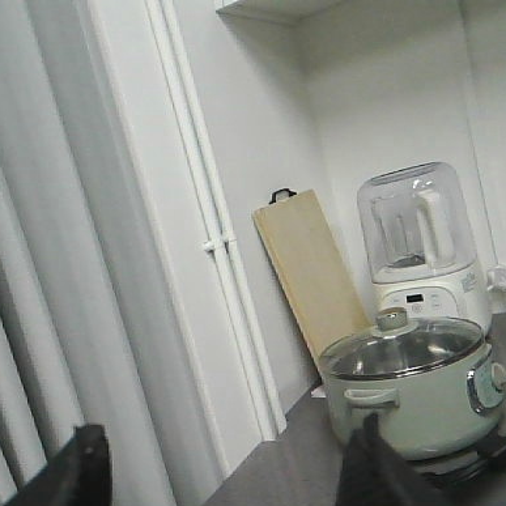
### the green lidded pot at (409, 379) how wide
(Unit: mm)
Looks like 237 mm.

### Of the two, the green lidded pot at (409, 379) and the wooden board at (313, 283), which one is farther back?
The wooden board is the more distant one.

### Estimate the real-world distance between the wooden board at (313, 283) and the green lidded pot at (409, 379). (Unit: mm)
approx 433 mm

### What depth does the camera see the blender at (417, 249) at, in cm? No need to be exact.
127 cm or so.

